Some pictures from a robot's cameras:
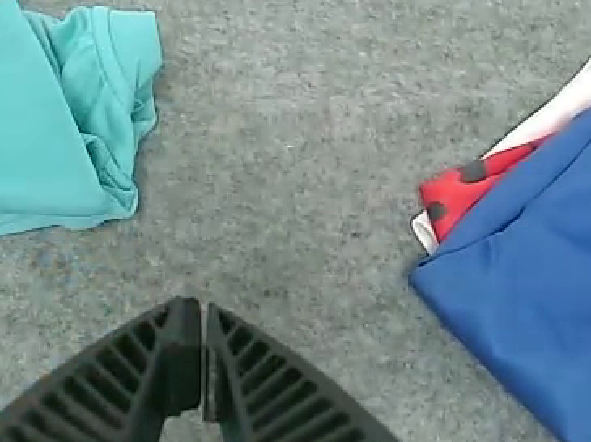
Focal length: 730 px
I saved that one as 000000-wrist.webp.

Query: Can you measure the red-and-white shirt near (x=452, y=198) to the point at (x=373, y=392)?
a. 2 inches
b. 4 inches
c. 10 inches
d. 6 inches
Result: b. 4 inches
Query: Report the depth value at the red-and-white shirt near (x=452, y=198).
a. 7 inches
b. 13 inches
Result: b. 13 inches
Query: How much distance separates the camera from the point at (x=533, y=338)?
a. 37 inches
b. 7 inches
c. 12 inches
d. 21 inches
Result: c. 12 inches
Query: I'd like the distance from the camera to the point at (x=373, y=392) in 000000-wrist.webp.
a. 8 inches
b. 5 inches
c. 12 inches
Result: c. 12 inches
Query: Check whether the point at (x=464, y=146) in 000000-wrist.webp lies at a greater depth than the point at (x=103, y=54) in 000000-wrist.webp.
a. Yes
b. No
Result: a. Yes
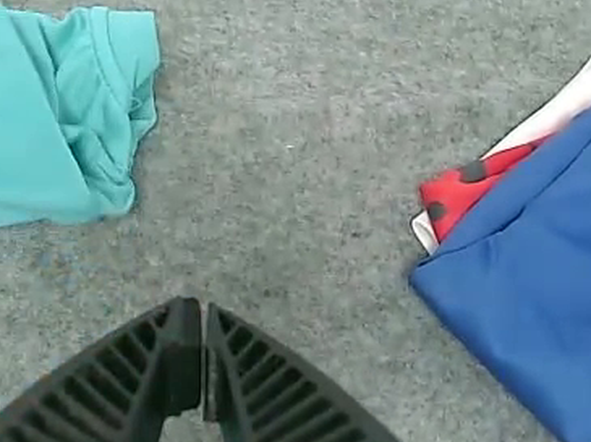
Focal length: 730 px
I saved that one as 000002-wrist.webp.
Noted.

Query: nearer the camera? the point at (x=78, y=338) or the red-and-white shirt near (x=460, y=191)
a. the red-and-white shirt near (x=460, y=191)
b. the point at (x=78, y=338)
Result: b. the point at (x=78, y=338)
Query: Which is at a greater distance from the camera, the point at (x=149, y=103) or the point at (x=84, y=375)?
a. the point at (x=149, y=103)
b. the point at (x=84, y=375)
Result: a. the point at (x=149, y=103)
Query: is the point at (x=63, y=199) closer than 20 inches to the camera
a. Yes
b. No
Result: a. Yes
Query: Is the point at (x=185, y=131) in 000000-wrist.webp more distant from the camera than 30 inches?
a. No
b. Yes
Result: a. No
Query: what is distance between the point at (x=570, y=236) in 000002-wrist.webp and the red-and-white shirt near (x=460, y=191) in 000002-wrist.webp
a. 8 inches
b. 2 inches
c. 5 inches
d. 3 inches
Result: b. 2 inches
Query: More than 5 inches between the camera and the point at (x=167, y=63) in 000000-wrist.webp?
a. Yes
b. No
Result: a. Yes
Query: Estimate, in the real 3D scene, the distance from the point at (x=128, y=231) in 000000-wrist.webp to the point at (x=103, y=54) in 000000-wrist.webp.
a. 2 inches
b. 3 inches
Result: b. 3 inches
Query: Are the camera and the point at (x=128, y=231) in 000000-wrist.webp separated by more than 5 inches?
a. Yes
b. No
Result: a. Yes
